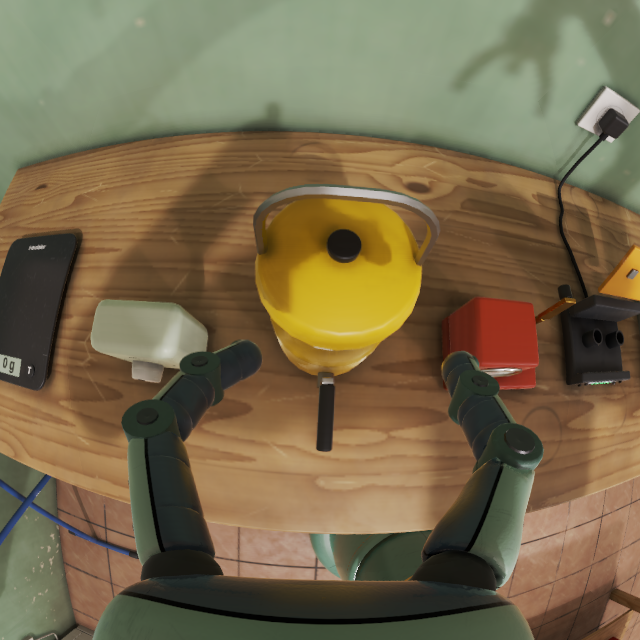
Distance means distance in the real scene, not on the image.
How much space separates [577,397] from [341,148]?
1.561 feet

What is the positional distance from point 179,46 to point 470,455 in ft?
1.938

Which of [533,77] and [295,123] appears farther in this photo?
[295,123]

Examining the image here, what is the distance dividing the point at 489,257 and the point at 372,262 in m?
0.289

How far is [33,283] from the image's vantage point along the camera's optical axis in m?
0.326

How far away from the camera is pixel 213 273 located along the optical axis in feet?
1.166

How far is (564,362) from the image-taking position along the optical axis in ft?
1.121

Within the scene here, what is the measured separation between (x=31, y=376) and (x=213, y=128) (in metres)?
0.435

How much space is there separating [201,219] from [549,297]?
47.3cm

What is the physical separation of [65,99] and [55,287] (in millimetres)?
296

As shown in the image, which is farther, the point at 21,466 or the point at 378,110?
the point at 21,466

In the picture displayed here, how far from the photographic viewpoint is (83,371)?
31.8 centimetres

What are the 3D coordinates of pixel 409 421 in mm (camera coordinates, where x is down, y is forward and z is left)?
(107, 320, -94)

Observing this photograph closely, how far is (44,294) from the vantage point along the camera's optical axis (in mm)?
323

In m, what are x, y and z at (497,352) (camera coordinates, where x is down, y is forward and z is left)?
(0.029, 0.255, -0.156)

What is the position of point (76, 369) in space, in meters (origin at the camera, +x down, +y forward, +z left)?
(0.061, 0.318, 0.301)

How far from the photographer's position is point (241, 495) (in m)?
0.293

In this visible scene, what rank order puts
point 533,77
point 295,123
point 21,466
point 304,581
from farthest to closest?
point 21,466 → point 295,123 → point 533,77 → point 304,581

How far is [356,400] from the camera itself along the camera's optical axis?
0.324m

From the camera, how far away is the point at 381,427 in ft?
1.041

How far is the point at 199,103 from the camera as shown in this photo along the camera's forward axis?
364 mm

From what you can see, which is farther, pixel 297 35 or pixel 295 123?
pixel 295 123

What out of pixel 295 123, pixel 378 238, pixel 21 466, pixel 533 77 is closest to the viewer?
pixel 378 238
